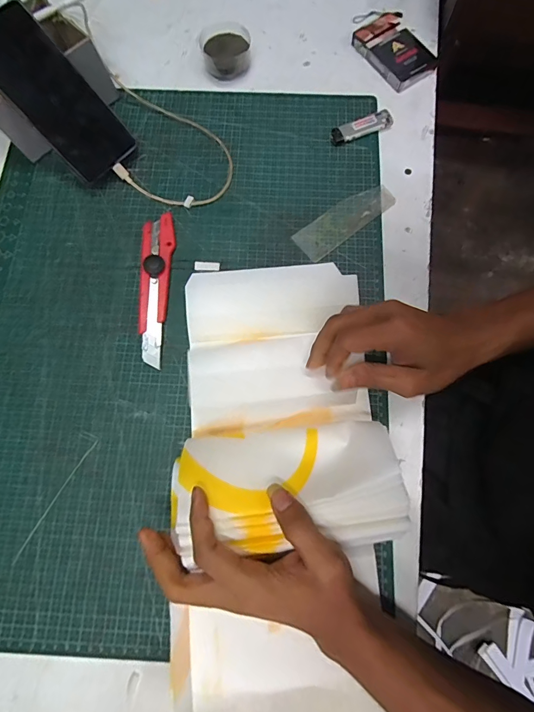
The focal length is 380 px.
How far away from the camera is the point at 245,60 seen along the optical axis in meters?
0.430

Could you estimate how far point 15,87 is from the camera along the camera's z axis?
13.98 inches

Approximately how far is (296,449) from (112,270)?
0.271m

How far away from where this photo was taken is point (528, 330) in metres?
0.315

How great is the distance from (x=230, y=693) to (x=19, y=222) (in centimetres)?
49.7

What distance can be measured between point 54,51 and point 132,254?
0.692 feet

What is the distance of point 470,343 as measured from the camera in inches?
12.06

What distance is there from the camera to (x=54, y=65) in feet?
1.144

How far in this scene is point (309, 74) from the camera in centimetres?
44.7

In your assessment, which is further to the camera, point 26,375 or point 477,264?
point 477,264

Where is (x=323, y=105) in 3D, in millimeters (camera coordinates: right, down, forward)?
(71, -317, 434)

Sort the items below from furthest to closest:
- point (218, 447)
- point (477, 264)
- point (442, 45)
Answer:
1. point (477, 264)
2. point (442, 45)
3. point (218, 447)

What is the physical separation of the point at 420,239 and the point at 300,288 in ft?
0.502

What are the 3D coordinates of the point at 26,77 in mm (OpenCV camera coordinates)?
(-240, -282, 351)

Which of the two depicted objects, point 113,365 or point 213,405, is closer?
point 213,405

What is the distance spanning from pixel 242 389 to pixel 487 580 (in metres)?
0.333

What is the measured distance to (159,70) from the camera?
45.9 cm

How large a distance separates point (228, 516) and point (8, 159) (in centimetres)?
48.3

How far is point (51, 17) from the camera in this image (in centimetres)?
38.2

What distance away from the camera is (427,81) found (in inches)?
16.79

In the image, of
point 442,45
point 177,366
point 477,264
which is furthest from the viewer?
point 477,264

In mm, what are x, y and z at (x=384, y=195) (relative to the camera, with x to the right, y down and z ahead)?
(136, -188, 412)

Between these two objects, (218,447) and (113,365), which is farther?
(113,365)
